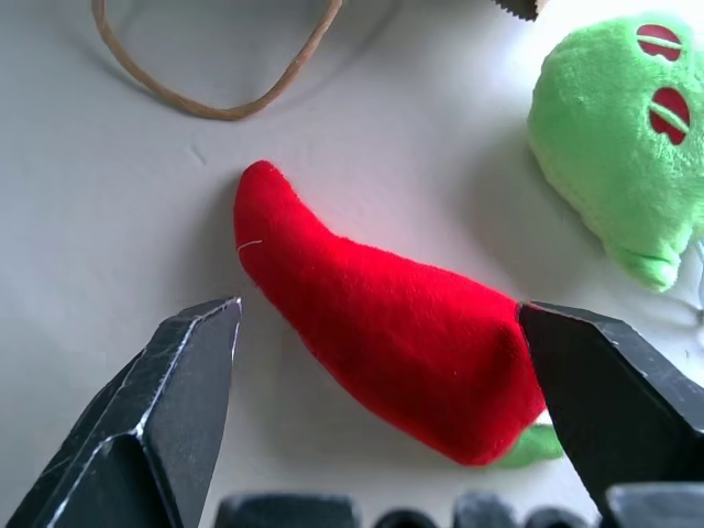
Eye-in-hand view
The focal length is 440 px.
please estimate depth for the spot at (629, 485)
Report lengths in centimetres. 6.7 centimetres.
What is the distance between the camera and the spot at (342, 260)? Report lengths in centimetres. 11.3 centimetres.
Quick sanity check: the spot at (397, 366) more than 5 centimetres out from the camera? Yep.
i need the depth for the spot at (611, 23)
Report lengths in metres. 0.140 metres.
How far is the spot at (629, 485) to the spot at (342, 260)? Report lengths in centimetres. 7.4 centimetres.
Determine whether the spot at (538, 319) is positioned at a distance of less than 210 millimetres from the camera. Yep.
